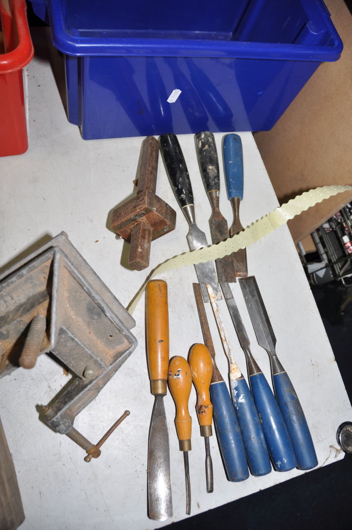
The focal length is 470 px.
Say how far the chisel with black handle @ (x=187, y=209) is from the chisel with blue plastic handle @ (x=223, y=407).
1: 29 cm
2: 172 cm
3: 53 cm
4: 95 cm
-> 1
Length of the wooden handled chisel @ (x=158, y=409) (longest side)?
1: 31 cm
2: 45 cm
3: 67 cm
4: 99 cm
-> 1
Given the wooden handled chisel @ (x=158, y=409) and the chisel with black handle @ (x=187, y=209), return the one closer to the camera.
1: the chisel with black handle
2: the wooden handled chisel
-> 2
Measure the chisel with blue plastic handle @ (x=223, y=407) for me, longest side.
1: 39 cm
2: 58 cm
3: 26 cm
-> 3
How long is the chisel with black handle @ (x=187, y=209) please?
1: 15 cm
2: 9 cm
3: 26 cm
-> 3
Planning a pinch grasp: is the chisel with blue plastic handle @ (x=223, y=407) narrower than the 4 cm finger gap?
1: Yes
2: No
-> 1
